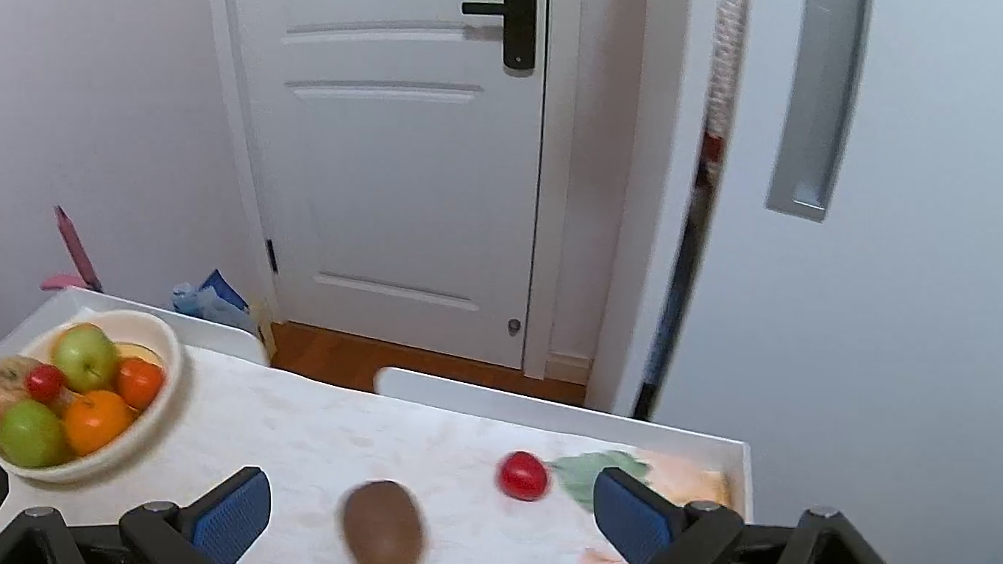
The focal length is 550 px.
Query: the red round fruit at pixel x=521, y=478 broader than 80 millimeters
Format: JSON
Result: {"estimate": false}
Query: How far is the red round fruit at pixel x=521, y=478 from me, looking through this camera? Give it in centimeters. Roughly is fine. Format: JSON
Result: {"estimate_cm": 34}
